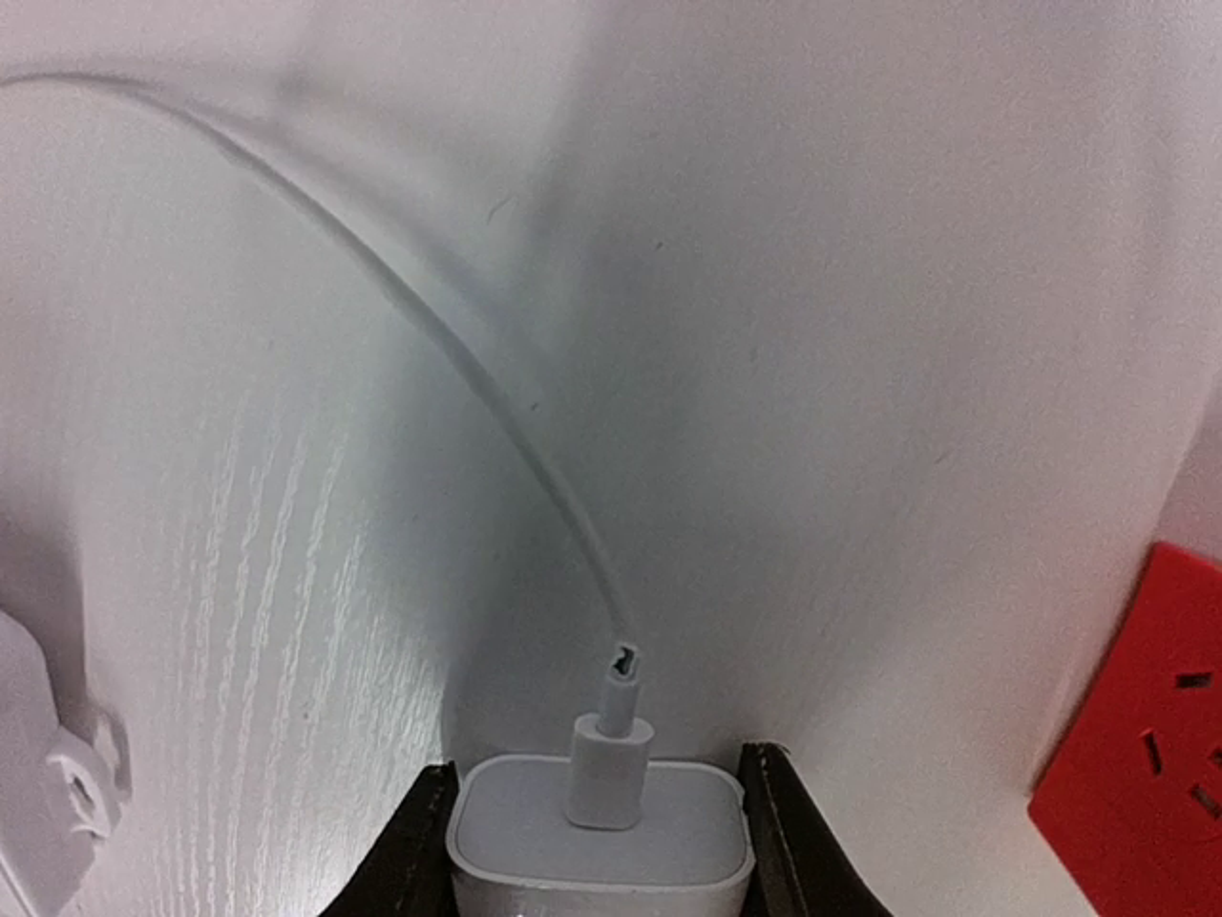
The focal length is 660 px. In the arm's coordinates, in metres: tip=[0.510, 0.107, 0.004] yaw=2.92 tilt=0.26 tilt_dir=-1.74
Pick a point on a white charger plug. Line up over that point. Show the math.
White charger plug: pixel (596, 851)
Spot straight below the gripper: (593, 794)
Offset right in the image ≈ 0.001 m
Offset up in the image ≈ 0.005 m (as if seen from straight overhead; perspective puts the point's pixel below the landing spot)
Image right, in the arm's axes = (cos(yaw), sin(yaw)) = (cos(2.92), sin(2.92)) = (-0.976, 0.220)
Image up, in the arm's axes = (-sin(yaw), cos(yaw)) = (-0.220, -0.976)
Move = offset right × image right + offset up × image up = 0.001 × (-0.976, 0.220) + 0.005 × (-0.220, -0.976) = (-0.002, -0.005) m
Target = tip + move = (0.510, 0.107) + (-0.002, -0.005) = (0.508, 0.102) m
Length of the move = √((-0.002)² + (-0.005)²) = 0.005 m
Lined up before the move (within 0.02 m)? 0.005 < 0.02, so yes
